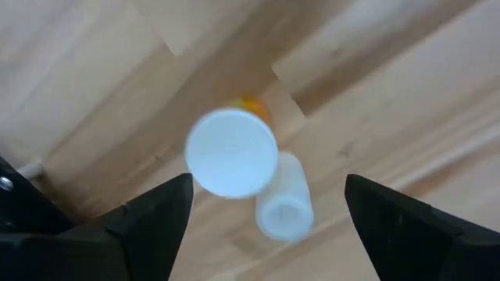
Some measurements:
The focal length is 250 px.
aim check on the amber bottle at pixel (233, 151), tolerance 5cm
yes
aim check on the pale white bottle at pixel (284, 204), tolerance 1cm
no
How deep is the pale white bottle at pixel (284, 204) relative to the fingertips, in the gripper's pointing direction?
Roughly 0.016m ahead of the tips.
